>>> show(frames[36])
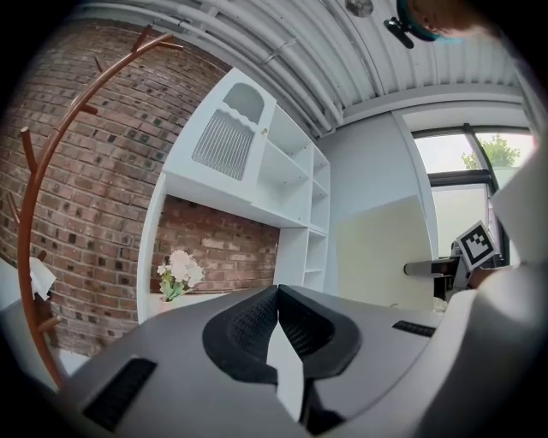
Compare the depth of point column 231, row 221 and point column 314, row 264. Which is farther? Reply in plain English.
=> From the camera's viewpoint, the farther of point column 231, row 221 and point column 314, row 264 is point column 314, row 264.
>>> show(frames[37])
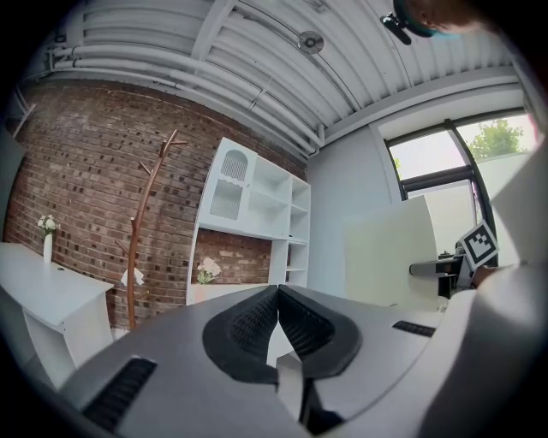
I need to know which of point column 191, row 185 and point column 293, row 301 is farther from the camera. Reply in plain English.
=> As for point column 191, row 185 and point column 293, row 301, the farther away is point column 191, row 185.
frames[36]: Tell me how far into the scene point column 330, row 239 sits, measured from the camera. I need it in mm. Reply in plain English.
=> The z-distance from the camera to point column 330, row 239 is 1224 mm.
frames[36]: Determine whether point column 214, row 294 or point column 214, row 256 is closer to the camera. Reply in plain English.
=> Comparing how far point column 214, row 294 and point column 214, row 256 are from the camera, the nearer is point column 214, row 294.
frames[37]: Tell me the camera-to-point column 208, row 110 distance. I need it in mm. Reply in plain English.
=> The distance between the lens and point column 208, row 110 is 1061 mm.
